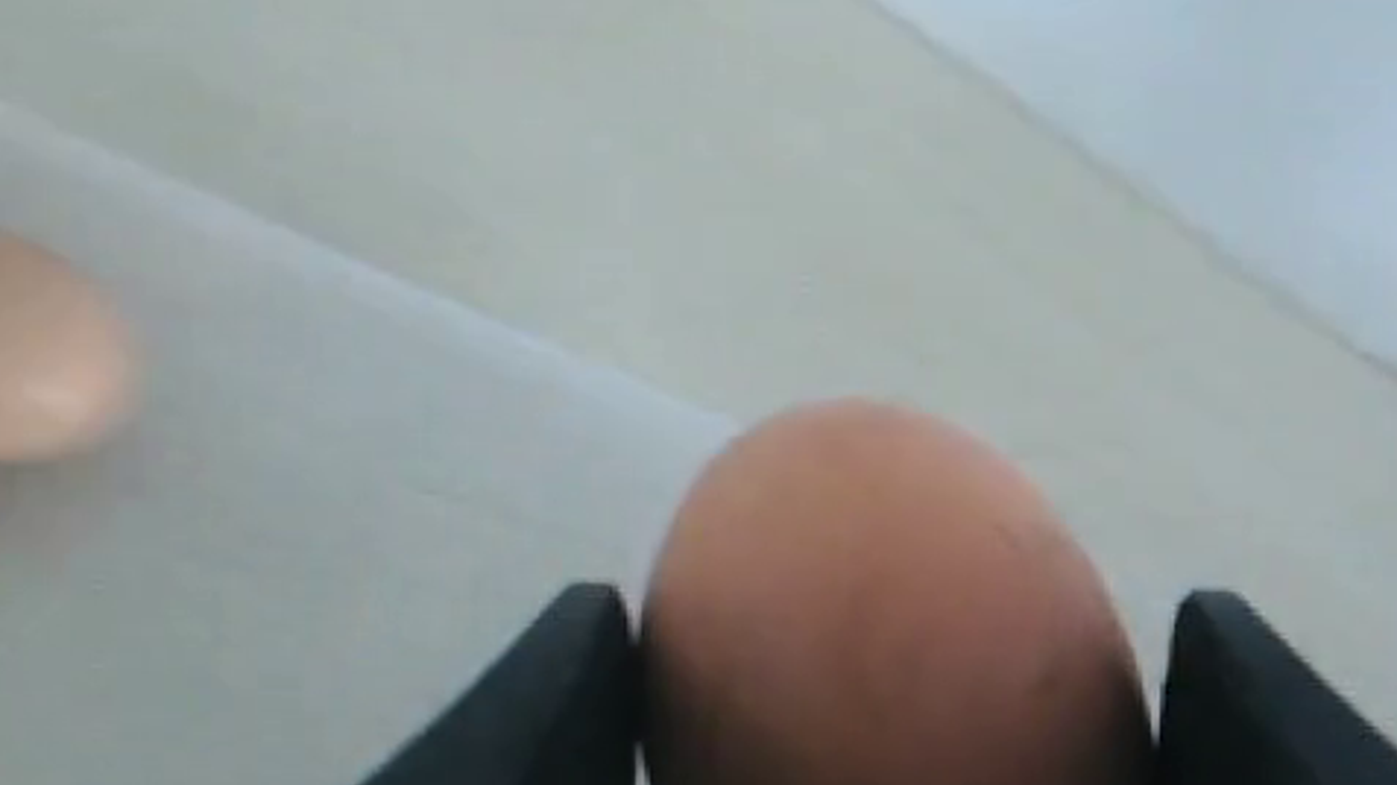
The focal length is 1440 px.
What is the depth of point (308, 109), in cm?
39.5
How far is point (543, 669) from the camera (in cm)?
9.9
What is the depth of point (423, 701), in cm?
30.0
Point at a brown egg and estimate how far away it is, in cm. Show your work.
Pixel: (903, 745)
Endpoints: (645, 733), (1149, 733)
Size in the image = 1149 − 645 = 504 px
Real size ≈ 4.1 cm
Distance = focal length × real size / size in the image = 1440 × 4.1 / 504 = 11.7 cm
